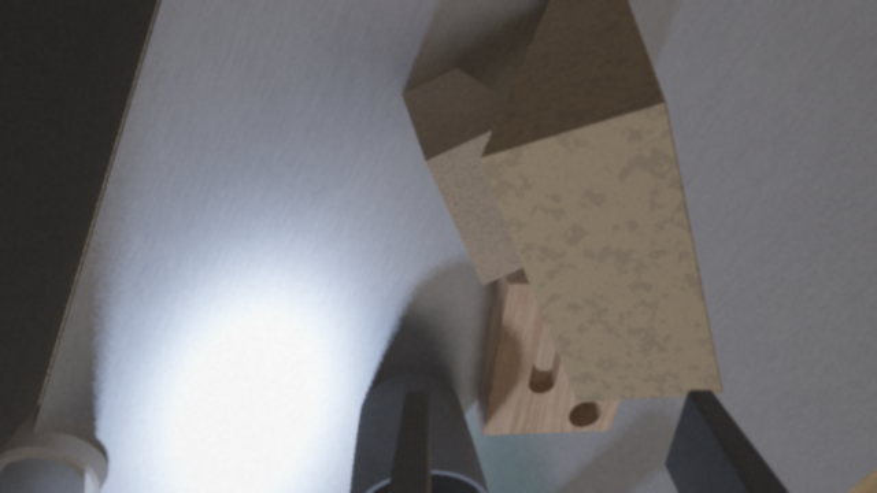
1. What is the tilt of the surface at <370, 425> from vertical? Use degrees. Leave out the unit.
5
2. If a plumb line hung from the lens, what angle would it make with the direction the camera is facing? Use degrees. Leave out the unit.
27
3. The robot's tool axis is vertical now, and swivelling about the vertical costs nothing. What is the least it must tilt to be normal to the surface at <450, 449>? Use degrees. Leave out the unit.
87
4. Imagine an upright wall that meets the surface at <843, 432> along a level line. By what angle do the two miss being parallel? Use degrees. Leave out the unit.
90
